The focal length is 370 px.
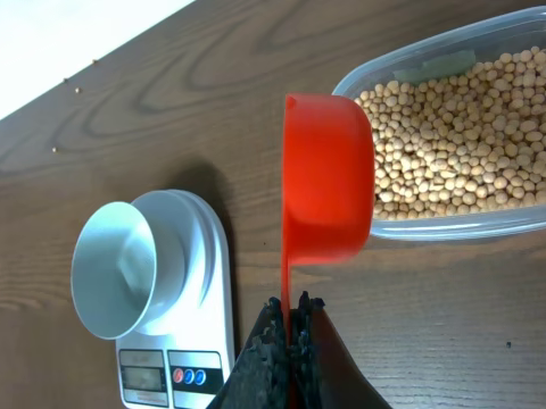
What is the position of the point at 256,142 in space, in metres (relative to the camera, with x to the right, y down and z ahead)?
(-0.016, -0.062, 0.370)

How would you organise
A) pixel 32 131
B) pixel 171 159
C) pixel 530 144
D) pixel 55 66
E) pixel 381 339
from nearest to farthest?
1. pixel 530 144
2. pixel 381 339
3. pixel 171 159
4. pixel 55 66
5. pixel 32 131

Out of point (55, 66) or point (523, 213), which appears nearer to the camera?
point (523, 213)

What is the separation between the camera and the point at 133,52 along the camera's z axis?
19.89 inches

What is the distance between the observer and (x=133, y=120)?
48.0 centimetres

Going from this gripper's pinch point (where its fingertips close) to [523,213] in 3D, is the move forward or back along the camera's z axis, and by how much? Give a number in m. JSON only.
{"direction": "forward", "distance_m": 0.092}

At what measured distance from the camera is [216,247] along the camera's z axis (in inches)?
13.67

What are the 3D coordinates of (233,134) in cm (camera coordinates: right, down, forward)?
(-4.1, -7.3, 38.7)

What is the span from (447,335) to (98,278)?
31.8 cm

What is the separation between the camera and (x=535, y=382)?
0.226 m

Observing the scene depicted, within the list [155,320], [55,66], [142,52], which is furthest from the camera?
[55,66]

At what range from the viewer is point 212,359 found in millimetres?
334

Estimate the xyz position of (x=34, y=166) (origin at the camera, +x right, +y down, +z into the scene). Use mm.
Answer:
(-384, -61, 600)

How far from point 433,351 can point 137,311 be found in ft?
0.870

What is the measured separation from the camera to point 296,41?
363 mm

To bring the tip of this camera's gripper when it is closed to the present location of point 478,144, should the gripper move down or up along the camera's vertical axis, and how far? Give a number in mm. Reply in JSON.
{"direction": "up", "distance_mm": 71}

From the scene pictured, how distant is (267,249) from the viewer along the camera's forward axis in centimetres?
34.4

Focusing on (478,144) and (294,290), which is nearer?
(478,144)

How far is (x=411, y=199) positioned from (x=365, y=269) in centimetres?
8.3

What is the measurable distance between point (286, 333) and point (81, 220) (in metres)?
0.500

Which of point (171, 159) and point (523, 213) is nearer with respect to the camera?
point (523, 213)

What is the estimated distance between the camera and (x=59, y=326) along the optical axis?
0.498 meters

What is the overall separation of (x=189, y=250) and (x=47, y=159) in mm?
384

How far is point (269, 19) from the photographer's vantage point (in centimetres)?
38.6

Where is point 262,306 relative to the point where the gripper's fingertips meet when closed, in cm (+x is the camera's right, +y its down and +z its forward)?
(-1.2, 5.9, 24.4)

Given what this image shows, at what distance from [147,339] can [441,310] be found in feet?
0.924

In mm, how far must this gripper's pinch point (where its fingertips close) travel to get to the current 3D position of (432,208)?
165
